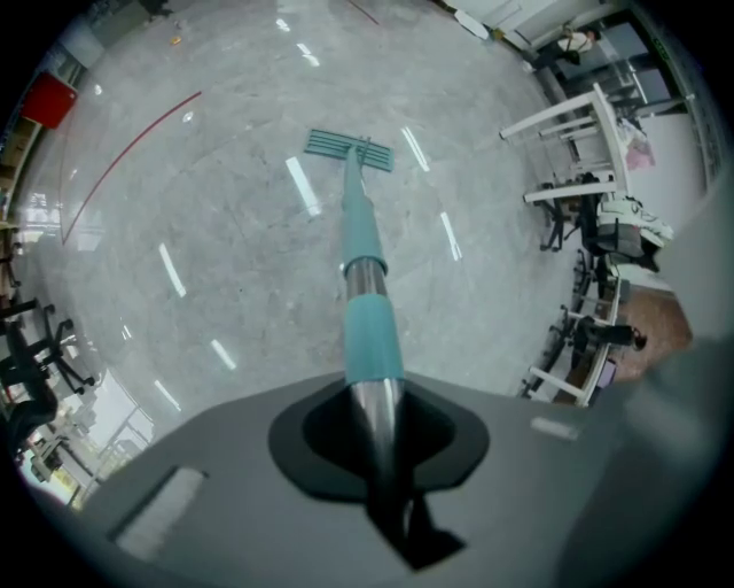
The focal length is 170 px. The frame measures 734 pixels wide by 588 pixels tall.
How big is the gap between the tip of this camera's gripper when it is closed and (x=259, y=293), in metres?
0.562

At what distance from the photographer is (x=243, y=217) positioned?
18.48 inches

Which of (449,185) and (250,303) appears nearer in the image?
(250,303)

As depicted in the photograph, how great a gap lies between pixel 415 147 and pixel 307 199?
522 millimetres

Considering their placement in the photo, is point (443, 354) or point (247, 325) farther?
point (443, 354)

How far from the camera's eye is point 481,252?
808 mm

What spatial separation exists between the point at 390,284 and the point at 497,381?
1338mm

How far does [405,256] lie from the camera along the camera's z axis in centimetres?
67.4

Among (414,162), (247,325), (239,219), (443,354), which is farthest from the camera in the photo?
(443,354)

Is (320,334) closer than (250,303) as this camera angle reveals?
No

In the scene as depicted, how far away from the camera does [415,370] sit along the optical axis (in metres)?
0.792

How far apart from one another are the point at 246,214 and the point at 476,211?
40.16 inches

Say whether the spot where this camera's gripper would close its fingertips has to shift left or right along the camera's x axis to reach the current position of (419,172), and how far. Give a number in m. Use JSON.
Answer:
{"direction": "right", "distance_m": 0.214}

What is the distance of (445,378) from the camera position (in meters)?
0.878

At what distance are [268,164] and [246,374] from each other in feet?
2.532

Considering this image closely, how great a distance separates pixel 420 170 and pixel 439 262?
411 mm

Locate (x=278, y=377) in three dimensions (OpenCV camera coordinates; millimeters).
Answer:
(-348, 342, 592)

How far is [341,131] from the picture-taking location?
50.5 centimetres

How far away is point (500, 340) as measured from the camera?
101.0cm

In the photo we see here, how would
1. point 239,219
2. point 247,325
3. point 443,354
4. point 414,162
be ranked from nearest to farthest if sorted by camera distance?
point 239,219
point 247,325
point 414,162
point 443,354

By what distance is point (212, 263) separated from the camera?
1.507ft

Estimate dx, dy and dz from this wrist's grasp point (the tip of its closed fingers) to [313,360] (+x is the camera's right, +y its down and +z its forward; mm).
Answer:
(-215, 218, 518)

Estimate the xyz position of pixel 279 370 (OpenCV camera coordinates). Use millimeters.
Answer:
(-339, 310, 591)

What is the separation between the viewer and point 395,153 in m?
0.585

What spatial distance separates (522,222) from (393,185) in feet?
3.394

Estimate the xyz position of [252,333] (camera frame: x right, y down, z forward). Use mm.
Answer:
(-407, 154, 541)

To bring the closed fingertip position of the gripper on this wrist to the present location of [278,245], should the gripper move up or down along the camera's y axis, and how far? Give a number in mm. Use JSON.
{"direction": "up", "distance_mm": 203}
